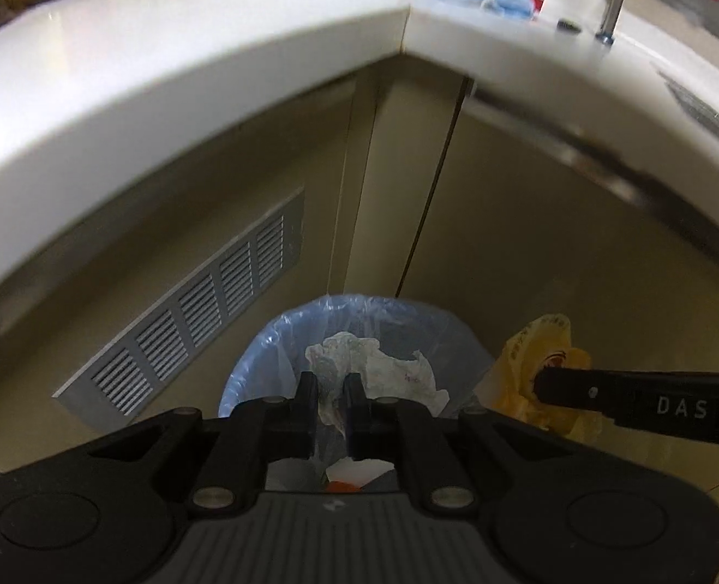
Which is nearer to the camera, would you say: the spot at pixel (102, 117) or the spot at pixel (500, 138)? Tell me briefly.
The spot at pixel (102, 117) is closest.
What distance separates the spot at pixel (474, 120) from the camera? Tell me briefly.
Its depth is about 29.5 cm.
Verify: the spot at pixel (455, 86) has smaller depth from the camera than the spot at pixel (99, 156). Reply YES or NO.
NO
